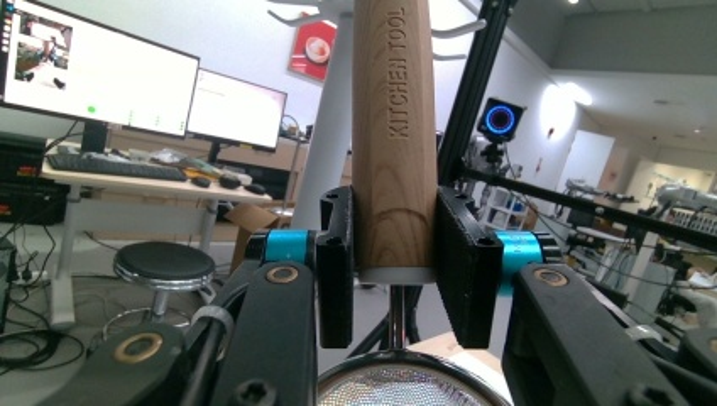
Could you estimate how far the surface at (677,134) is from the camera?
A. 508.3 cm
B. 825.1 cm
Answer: A.
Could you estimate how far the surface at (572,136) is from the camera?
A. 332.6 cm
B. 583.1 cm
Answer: B.
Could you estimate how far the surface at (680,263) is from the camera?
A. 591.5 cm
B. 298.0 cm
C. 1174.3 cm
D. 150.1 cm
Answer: B.
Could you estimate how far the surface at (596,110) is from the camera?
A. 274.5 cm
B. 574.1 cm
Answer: B.
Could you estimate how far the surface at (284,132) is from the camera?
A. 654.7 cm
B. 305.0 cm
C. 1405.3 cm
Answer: B.
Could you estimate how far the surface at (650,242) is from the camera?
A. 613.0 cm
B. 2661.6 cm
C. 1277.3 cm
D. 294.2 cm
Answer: D.
